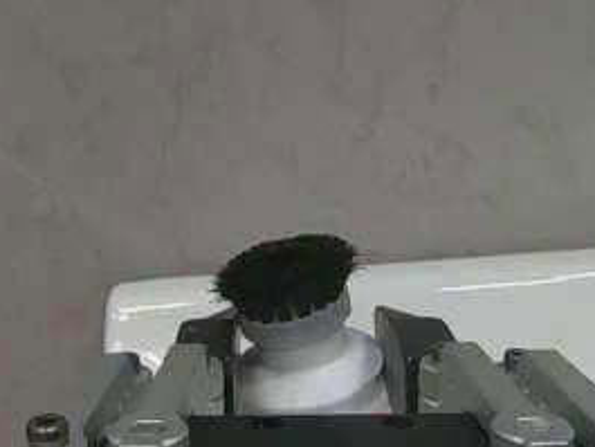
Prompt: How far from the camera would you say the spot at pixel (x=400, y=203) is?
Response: ~38.9 centimeters

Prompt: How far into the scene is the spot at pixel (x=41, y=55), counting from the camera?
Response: ~35.6 centimeters

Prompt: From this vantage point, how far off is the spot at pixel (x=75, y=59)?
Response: ~35.8 centimeters

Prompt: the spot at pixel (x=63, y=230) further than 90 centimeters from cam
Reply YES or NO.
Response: NO

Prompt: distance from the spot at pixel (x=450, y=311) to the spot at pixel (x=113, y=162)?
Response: ~15.6 centimeters

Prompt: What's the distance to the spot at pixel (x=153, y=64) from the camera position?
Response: ~36.0 centimeters

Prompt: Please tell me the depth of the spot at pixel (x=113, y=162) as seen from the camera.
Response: ~37.5 centimeters

